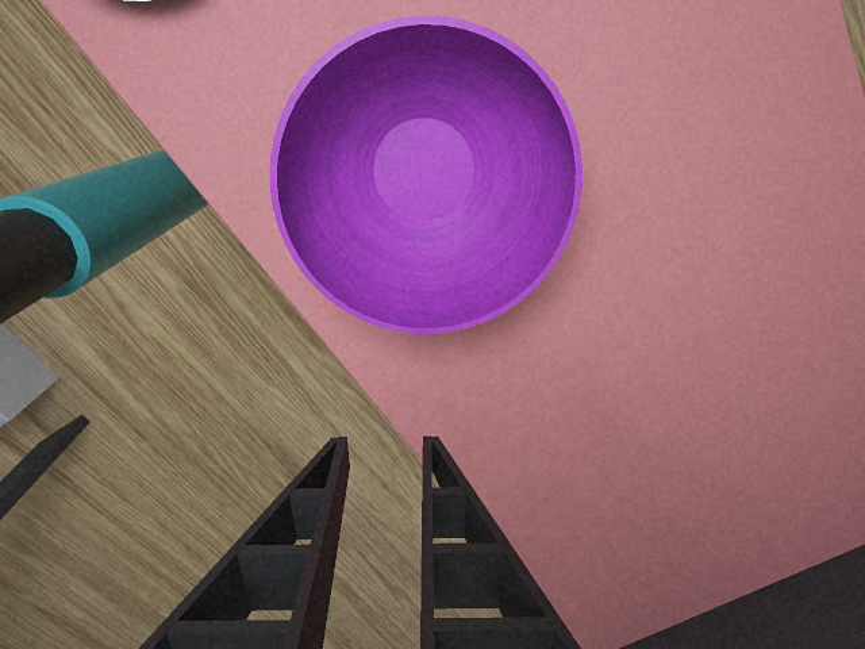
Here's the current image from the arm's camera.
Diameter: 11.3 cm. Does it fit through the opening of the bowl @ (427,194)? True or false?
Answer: True
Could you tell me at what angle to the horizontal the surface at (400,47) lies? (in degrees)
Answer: 64
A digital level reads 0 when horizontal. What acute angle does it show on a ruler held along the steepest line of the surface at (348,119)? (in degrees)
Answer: 44
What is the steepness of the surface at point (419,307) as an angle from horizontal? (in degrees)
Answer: 74
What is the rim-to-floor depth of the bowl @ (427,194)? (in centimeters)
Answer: 9.5
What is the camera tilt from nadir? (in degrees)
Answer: 25
